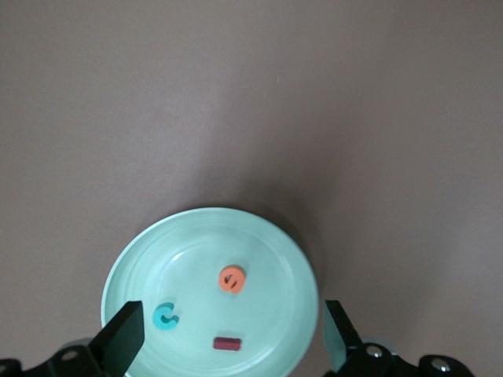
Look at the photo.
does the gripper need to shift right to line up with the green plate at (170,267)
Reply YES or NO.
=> NO.
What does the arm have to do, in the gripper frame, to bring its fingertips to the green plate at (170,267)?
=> Left by 2.8 inches, down by 0.8 inches, forward by 5.0 inches.
